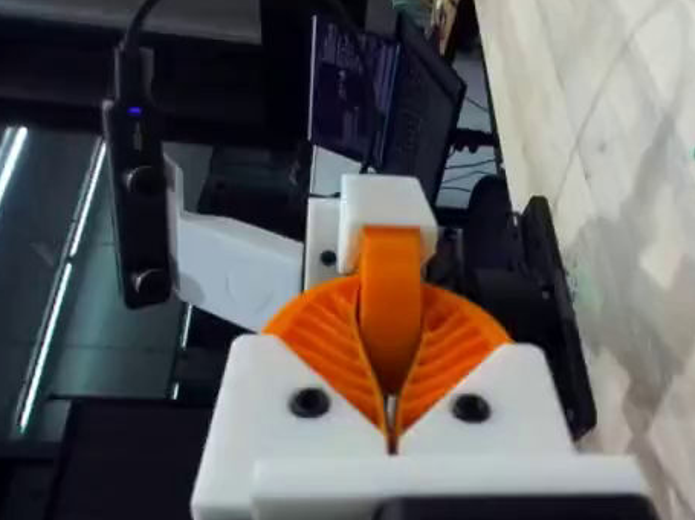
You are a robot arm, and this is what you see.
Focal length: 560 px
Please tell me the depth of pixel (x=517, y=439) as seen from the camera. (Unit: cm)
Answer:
About 12.5 cm.
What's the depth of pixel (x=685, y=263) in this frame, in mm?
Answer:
About 283 mm.
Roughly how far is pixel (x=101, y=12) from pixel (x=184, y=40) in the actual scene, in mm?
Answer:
About 434 mm.
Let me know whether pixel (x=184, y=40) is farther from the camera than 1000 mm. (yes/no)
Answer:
Yes.
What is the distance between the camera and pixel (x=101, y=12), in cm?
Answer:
About 269.4 cm.
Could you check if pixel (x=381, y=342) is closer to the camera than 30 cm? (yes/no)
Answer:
Yes.
